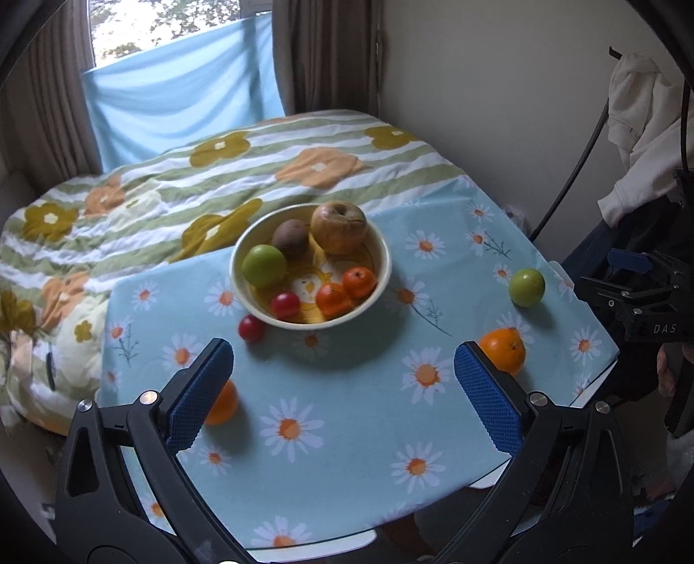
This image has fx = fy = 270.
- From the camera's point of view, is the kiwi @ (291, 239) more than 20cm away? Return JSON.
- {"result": true}
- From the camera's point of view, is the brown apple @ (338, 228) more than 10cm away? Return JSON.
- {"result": true}
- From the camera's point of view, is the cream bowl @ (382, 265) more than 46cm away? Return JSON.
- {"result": false}
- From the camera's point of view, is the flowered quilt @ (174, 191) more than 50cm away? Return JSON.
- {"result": true}
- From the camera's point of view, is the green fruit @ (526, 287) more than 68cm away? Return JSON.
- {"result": false}
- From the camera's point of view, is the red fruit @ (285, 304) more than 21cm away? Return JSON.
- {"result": true}
